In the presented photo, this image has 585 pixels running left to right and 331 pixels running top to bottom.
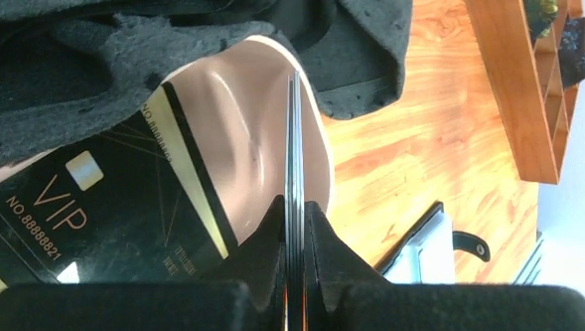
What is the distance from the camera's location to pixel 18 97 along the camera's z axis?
0.12 m

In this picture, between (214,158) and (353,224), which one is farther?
(353,224)

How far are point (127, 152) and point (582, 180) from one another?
818 millimetres

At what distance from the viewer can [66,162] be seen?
5.26 inches

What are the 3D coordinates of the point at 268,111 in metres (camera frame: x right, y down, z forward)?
(-0.011, -0.025, 0.197)

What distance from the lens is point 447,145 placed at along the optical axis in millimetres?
406

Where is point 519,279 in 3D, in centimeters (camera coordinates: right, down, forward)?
(37.0, 18.6, 69.2)

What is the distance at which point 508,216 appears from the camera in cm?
58.8

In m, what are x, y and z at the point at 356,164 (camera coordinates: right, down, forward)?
(0.043, -0.001, 0.291)

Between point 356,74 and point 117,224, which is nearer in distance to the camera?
point 117,224

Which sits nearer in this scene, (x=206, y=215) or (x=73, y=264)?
(x=73, y=264)

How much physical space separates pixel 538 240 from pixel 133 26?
0.83 metres

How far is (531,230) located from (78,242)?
0.74 meters

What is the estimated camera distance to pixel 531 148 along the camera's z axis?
55.1 cm

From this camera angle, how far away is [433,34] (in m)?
0.36

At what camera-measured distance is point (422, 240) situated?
353mm

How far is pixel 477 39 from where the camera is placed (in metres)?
0.44

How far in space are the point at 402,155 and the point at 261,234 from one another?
0.25 meters

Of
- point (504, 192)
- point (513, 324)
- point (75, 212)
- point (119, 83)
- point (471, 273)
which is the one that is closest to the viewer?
point (513, 324)

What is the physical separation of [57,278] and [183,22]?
9.1cm

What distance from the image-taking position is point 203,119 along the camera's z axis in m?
0.18

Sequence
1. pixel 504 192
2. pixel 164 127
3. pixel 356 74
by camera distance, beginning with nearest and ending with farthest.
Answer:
1. pixel 164 127
2. pixel 356 74
3. pixel 504 192

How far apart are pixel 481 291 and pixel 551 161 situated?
614mm
